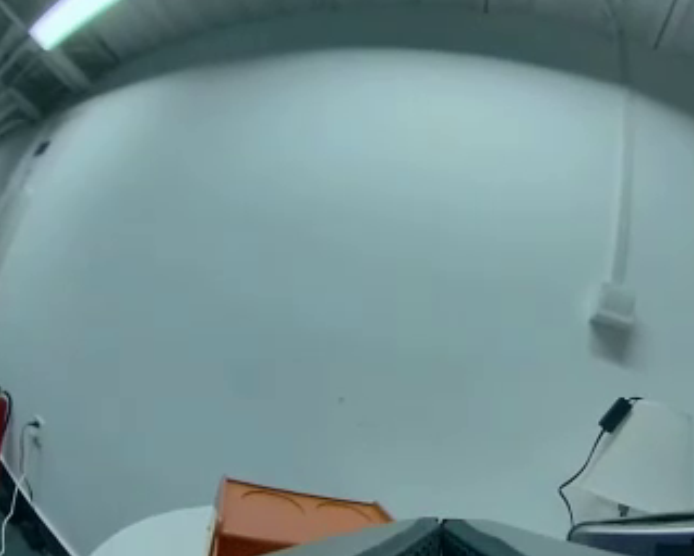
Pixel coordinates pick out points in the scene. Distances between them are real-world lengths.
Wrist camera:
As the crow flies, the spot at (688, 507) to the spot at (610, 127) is 1031 mm.
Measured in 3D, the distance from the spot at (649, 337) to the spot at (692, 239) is 336 mm.
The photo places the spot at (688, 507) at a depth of 233 mm.
